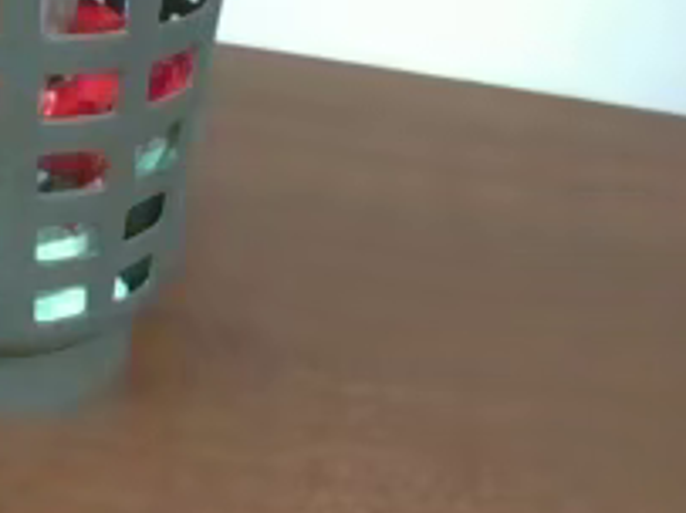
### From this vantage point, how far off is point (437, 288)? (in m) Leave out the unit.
0.449

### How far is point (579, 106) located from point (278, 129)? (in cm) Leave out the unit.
18.4

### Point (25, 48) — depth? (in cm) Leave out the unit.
25.4

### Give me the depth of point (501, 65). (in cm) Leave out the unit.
62.5

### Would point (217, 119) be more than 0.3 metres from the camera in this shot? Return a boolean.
true

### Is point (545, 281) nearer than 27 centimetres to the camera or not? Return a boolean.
false

